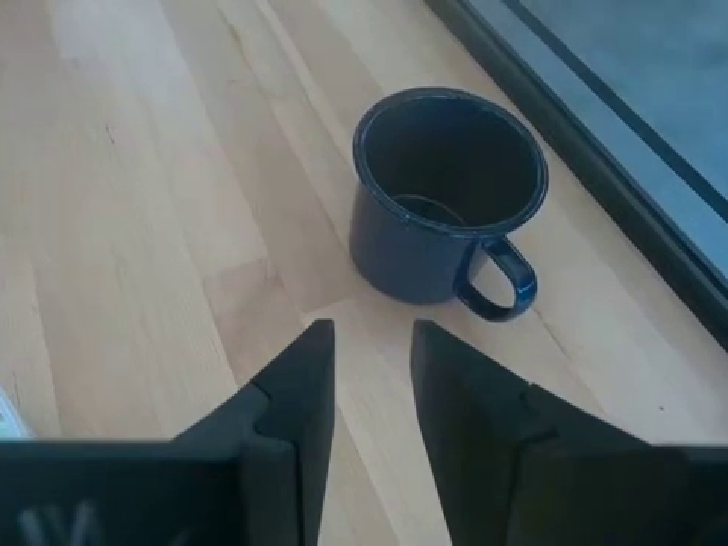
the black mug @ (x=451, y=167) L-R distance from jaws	6.8cm to the right.
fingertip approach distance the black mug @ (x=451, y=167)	22.3cm.
